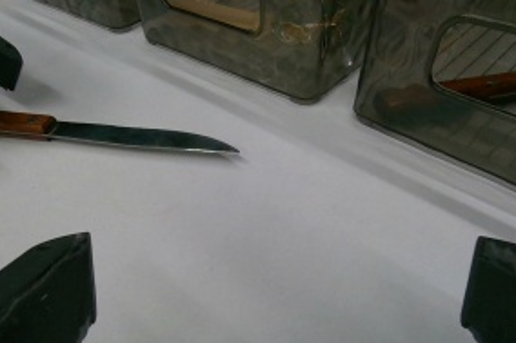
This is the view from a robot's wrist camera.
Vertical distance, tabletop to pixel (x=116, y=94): 0.0 centimeters
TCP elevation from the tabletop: 4.0 centimeters
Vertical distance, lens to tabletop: 13.0 centimeters
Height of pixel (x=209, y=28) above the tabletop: 2.7 centimeters
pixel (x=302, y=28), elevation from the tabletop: 4.2 centimeters
